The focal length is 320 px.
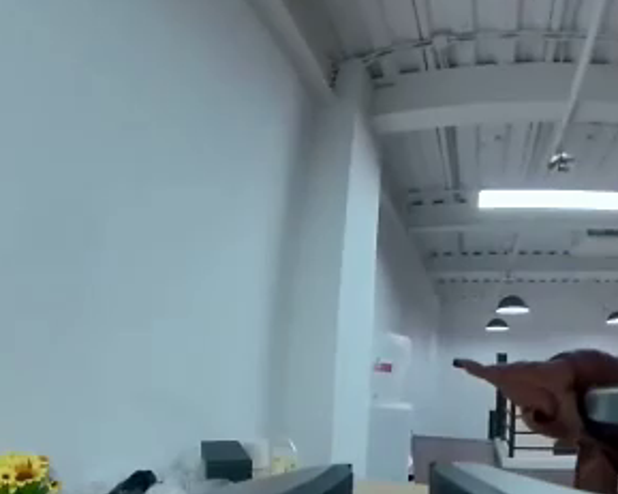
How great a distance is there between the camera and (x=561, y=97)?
4.926 feet

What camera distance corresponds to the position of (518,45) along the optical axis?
1633 millimetres

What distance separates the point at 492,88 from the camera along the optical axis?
173.2cm

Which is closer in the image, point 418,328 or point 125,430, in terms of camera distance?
point 125,430

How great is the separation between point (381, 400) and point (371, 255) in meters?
1.012

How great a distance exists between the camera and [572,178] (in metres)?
2.619

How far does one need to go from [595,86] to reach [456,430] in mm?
4374

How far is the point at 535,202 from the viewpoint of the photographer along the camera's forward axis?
2.013 meters

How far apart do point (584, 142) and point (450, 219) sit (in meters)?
1.752

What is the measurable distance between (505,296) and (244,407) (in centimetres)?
438.0

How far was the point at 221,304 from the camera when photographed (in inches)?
45.86

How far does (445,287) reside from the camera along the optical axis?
14.982 feet

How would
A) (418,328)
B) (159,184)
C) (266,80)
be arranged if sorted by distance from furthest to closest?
1. (418,328)
2. (266,80)
3. (159,184)

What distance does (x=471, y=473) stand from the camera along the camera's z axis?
74 millimetres

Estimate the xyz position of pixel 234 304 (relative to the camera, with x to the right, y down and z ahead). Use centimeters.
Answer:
(-28.6, 21.1, 122.4)

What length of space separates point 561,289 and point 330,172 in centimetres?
419.8

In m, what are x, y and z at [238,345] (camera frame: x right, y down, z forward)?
(-0.280, 0.368, 1.218)

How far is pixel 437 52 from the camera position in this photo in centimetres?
186.2

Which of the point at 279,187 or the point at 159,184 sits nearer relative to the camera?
the point at 159,184

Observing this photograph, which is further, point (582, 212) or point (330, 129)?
point (582, 212)

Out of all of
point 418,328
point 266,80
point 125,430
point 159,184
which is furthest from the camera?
point 418,328

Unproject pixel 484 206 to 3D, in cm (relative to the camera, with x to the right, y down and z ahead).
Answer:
(134.9, -36.4, 230.6)

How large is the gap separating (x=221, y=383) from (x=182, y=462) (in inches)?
12.13
